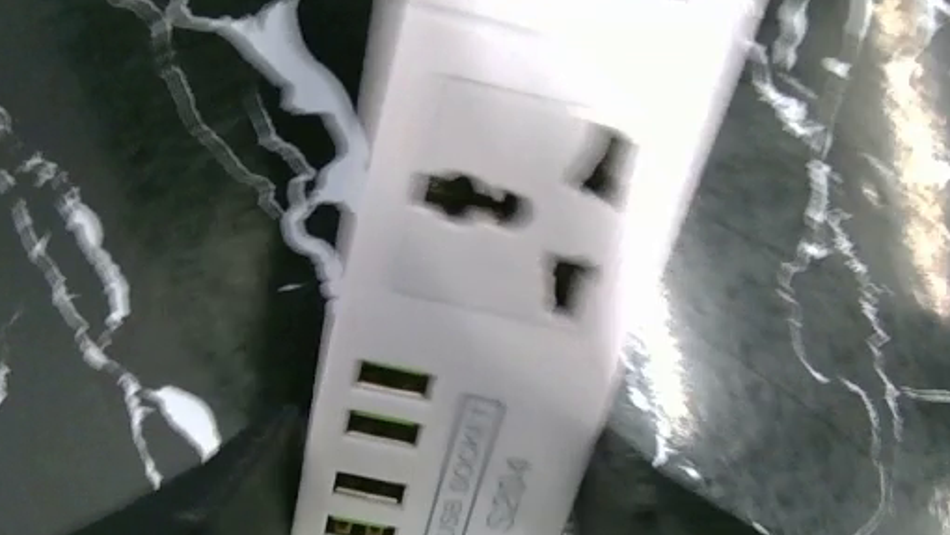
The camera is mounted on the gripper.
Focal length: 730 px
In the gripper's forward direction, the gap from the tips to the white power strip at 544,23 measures 0.015 m.
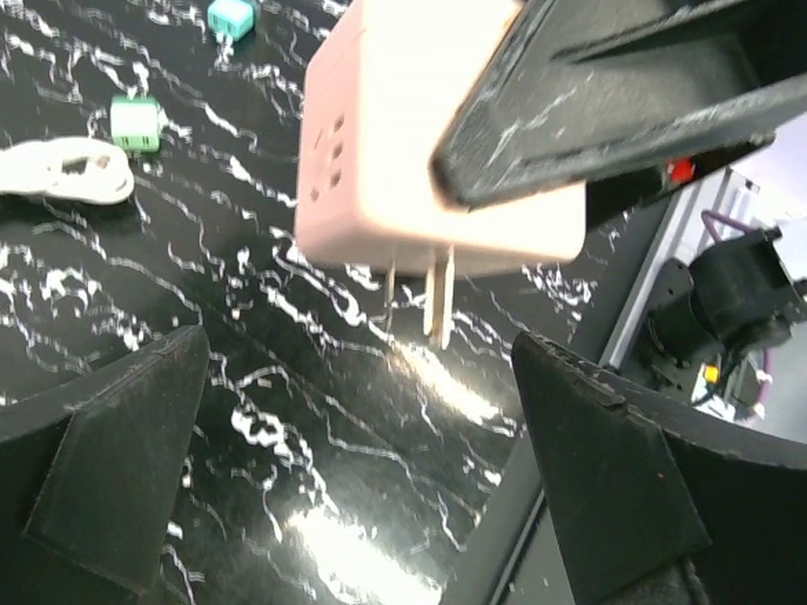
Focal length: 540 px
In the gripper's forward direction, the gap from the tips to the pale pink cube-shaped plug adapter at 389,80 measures 0.015 m.
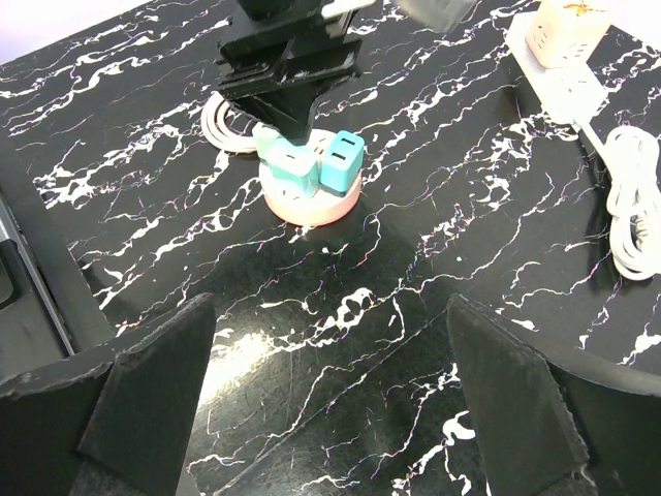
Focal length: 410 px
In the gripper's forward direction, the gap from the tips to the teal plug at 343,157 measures 0.203 m.
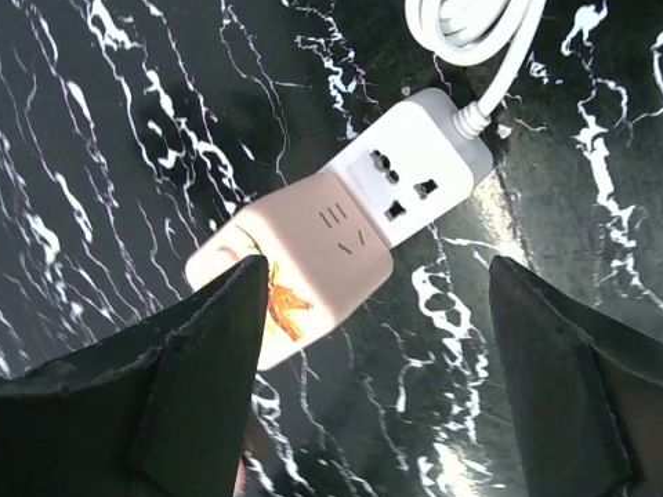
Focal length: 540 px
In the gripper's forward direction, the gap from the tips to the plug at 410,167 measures 0.077 m.
